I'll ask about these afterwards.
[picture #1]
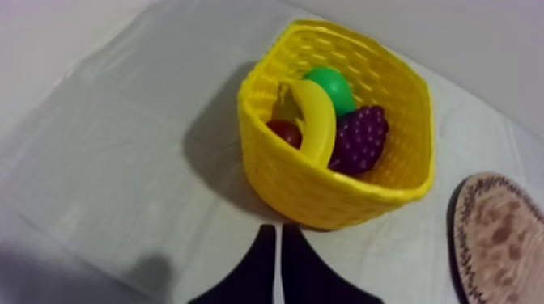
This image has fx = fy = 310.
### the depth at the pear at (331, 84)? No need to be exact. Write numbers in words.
Three hundred fifty-one millimetres.

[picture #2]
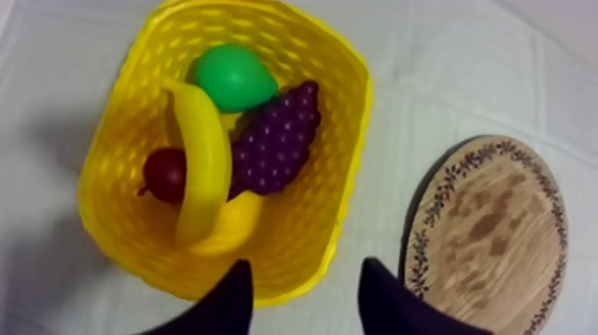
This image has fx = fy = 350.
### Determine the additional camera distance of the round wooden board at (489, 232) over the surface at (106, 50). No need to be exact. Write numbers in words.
Fifty millimetres.

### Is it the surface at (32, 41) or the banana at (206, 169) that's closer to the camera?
The banana at (206, 169).

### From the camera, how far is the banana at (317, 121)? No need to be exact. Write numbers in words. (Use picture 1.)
Two hundred ninety-five millimetres.

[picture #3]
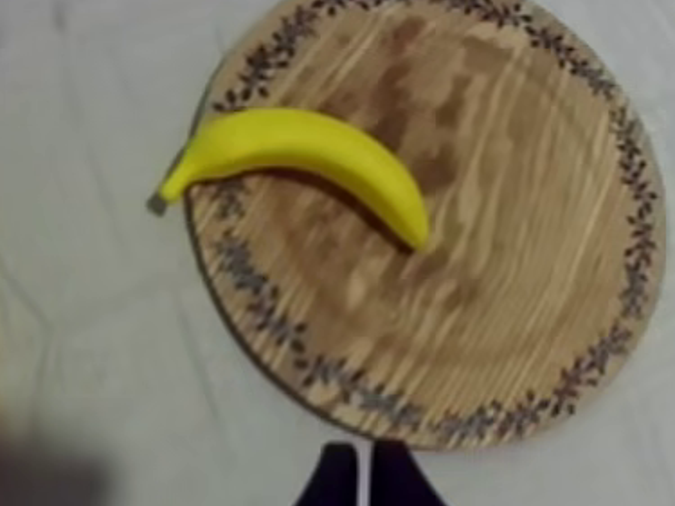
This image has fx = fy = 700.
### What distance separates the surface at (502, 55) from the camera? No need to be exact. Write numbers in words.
Four hundred thirty-nine millimetres.

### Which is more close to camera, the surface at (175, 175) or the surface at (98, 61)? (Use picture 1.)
The surface at (175, 175).

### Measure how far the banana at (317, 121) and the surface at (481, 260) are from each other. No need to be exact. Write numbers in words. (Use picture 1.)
Two hundred fifty-eight millimetres.

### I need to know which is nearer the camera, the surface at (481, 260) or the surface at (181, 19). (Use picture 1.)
The surface at (481, 260).

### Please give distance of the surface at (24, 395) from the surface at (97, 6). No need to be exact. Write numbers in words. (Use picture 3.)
Two hundred fifty millimetres.

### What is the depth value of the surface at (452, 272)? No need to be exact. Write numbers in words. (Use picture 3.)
Four hundred seven millimetres.

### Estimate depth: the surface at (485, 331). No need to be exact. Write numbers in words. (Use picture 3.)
Four hundred two millimetres.

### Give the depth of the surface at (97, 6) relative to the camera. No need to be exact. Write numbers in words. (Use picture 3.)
Four hundred nineteen millimetres.

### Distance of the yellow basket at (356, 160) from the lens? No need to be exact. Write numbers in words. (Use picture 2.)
Two hundred fifty-three millimetres.

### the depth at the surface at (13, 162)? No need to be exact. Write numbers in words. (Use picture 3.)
Three hundred ninety millimetres.

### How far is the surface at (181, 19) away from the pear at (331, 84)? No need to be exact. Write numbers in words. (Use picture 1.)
Two hundred eighty-nine millimetres.

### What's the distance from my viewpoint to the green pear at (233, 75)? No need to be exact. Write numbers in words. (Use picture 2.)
Two hundred eighty-eight millimetres.

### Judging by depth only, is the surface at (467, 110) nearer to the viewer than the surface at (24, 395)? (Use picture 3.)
Nope.

